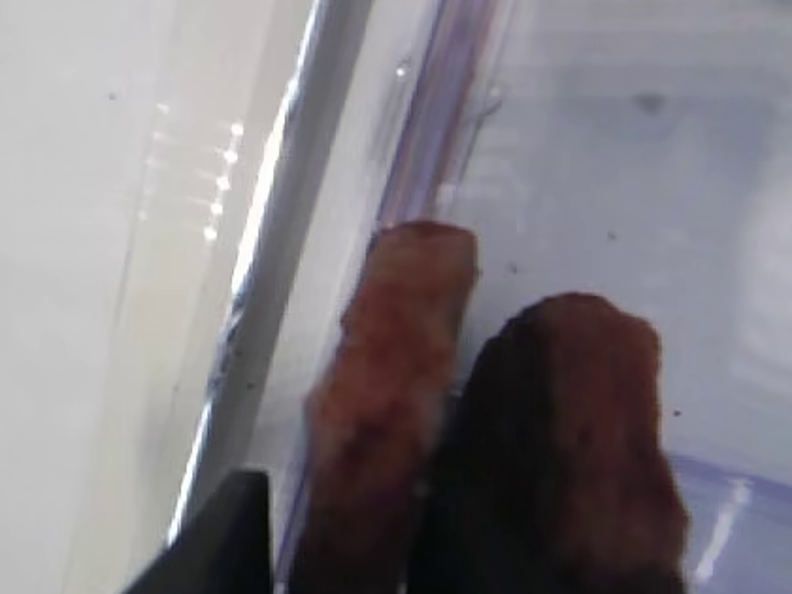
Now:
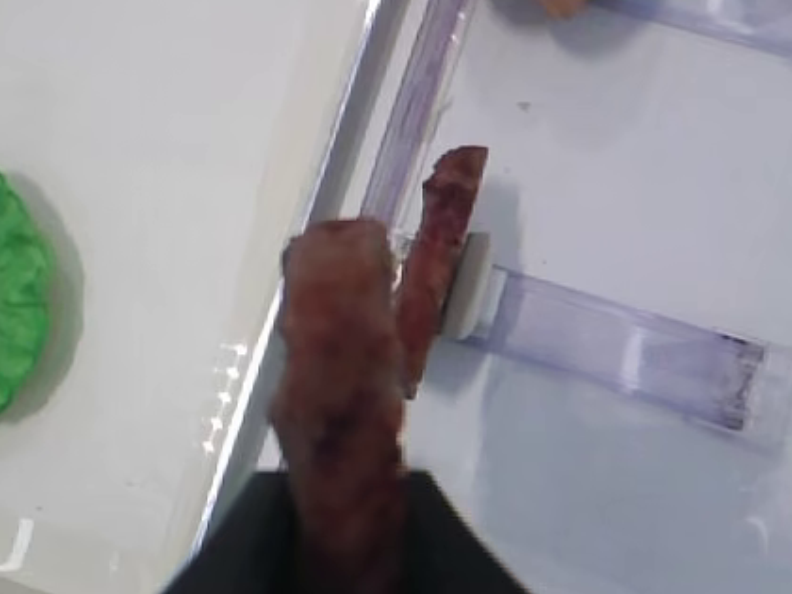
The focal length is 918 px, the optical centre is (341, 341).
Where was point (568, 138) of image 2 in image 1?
[738, 170]
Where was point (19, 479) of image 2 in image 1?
out of view
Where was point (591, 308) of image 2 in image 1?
[765, 497]
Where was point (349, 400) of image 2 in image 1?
moved
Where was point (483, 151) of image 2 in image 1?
[651, 363]
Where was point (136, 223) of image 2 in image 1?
out of view
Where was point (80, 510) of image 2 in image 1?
out of view
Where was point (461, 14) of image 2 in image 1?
out of view
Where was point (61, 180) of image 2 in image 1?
out of view
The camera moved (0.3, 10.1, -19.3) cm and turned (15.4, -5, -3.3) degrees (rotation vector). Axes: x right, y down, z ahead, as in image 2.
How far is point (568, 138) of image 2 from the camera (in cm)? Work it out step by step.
Match in image 1: (738, 170)
Lens distortion: small
With the camera's turn undone = (738, 170) rotated by (-15.4, 5, 3.3) degrees = (835, 443)
Shift in y = 443 − 138 = 305 px
Pixels from centre = 443 − 341 = 102 px
Depth = (focal length × move down − pixels from centre × move ahead) / shift = (918 × 10.1 − 102 × (-19.3)) / 305 = (9271.8 − (-1968.6)) / 305 = 11240.4 / 305 = 36.9 cm
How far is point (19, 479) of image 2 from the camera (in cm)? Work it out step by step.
Match in image 1: out of view, so can't triangulate
Estimated depth ≈ 38.0 cm
